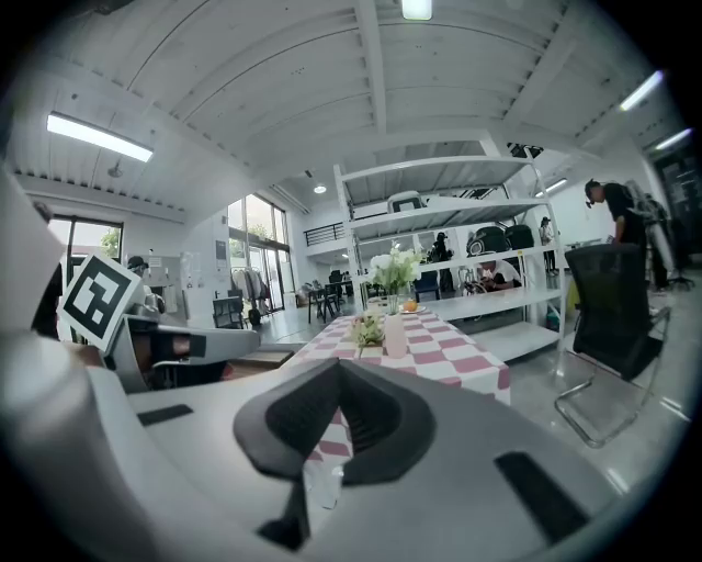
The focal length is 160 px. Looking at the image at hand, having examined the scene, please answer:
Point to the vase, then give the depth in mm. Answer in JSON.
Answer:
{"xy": [395, 335], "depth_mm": 434}

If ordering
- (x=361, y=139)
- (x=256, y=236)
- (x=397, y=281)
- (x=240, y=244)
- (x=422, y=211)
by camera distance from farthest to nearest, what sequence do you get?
(x=256, y=236), (x=240, y=244), (x=361, y=139), (x=422, y=211), (x=397, y=281)

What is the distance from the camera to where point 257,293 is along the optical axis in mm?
4011

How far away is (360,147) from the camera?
176.7 centimetres

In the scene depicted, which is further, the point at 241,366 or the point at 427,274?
the point at 427,274

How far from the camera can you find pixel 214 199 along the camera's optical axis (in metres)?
2.194

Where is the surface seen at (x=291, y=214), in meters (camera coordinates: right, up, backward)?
(-1.965, 2.516, -5.996)

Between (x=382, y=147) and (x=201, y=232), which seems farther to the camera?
(x=201, y=232)

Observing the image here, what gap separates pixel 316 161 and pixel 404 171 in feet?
4.198

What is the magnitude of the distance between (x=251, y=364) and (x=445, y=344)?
2166 millimetres

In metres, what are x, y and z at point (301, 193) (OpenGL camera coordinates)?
(-1.566, 3.277, -5.798)

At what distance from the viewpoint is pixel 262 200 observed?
16.794 ft

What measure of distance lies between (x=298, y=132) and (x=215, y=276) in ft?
10.428

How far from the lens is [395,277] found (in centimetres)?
44.5

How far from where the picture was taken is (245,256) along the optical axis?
13.899ft

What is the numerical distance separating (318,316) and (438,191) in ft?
9.995

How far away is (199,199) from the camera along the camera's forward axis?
82.19 inches

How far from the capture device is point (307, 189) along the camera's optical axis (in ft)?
18.412
